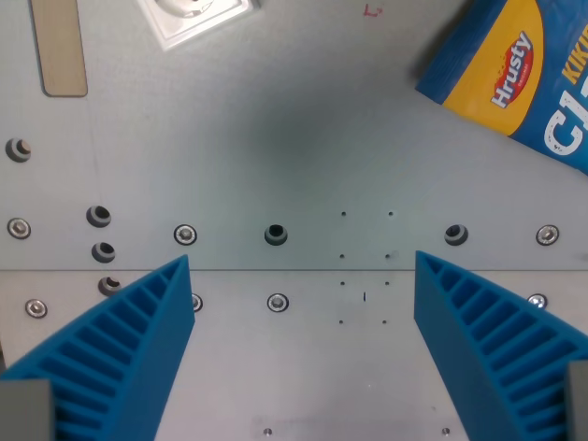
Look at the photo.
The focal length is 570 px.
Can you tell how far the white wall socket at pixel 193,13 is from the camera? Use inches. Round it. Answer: The camera is 15 inches from the white wall socket at pixel 193,13.
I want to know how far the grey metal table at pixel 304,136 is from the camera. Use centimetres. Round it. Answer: Its depth is about 44 centimetres.
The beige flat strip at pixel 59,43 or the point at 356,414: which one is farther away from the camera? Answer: The point at 356,414 is farther.
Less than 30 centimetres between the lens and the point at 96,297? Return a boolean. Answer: False
